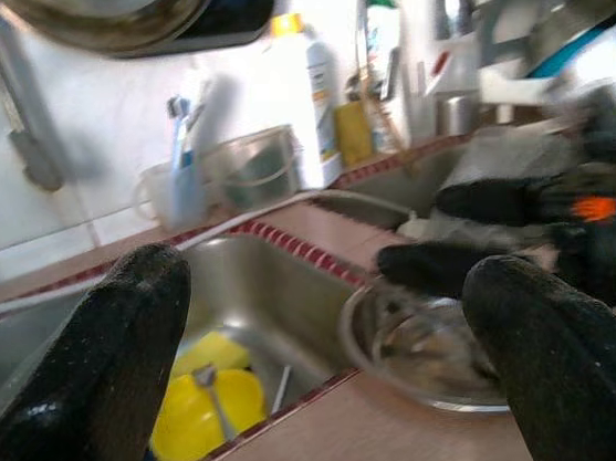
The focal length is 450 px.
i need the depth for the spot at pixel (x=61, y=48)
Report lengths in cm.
roughly 49.9 cm
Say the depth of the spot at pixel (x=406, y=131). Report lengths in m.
roughly 0.736 m
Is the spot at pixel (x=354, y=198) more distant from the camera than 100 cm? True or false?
false
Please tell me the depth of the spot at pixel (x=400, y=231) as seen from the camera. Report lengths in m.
roughly 0.721 m
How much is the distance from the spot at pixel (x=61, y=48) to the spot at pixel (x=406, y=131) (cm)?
roughly 50.3 cm
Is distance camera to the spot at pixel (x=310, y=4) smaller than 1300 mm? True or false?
true
